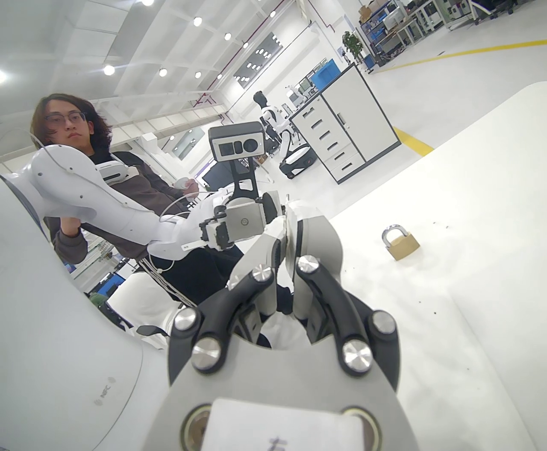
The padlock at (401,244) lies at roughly thirty-two centimetres from the camera.
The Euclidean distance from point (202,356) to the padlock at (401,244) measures thirty-four centimetres.
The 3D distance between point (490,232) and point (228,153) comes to thirty-five centimetres.
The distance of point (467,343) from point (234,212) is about twenty-nine centimetres.
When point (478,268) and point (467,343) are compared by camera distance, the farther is point (478,268).
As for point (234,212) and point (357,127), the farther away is point (357,127).
